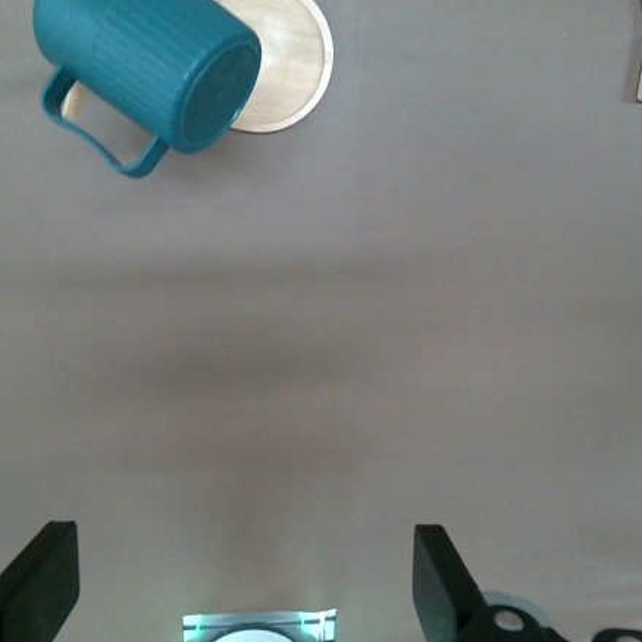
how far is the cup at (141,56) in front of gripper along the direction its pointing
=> 12.8 centimeters.
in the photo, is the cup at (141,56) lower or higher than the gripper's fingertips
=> Higher.
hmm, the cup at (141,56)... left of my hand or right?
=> Left.
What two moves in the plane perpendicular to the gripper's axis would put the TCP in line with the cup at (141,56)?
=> 6.0 centimeters left and 18.0 centimeters up.
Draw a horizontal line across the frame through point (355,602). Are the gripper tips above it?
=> Yes.
